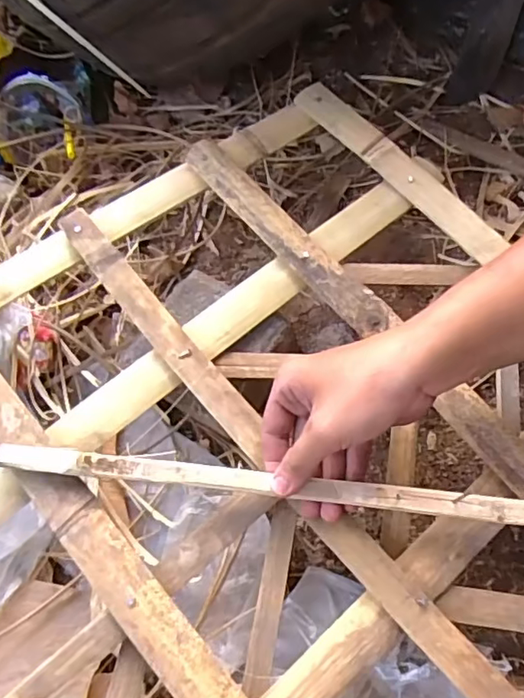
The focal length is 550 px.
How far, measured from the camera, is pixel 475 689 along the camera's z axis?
11.88 inches

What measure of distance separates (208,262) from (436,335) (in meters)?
0.287

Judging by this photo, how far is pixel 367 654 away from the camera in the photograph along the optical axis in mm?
322

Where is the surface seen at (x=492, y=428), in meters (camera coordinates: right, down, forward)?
(0.157, 0.054, 0.353)

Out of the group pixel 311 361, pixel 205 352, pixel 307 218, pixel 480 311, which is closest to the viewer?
pixel 480 311

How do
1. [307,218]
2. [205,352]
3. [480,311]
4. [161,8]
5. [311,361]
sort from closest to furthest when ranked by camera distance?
[480,311], [311,361], [205,352], [161,8], [307,218]

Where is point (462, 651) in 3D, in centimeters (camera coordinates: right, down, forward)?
(12.0, 17.9, 31.1)

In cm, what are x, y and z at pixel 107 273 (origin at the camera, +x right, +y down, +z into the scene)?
(-10.8, -5.5, 41.2)

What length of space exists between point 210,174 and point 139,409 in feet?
0.632

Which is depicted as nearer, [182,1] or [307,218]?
[182,1]

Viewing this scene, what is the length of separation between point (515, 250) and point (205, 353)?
0.214 m

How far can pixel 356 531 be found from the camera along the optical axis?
338 mm

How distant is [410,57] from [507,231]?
234 mm

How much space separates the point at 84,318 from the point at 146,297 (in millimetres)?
128

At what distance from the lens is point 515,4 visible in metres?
0.463

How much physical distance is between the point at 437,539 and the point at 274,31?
0.420 metres

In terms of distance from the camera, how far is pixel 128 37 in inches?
19.03

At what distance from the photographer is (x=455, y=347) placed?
28.6 centimetres

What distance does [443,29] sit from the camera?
21.49 inches

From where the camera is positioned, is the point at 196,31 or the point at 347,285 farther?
the point at 196,31

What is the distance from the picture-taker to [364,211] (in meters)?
0.433

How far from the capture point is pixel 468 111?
0.541m
